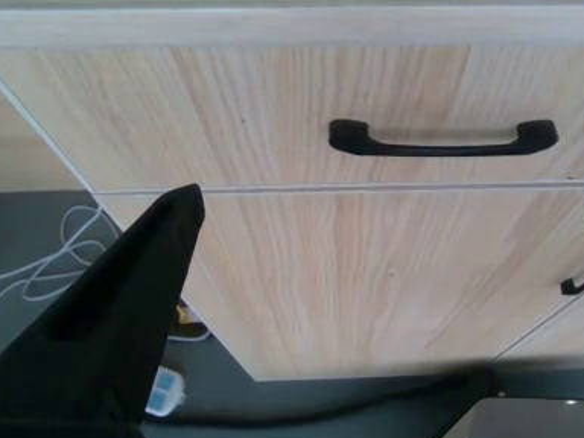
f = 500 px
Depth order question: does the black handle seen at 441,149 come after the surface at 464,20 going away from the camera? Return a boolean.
true
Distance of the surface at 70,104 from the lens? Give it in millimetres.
269
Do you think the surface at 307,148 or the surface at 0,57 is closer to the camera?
surface at 0,57
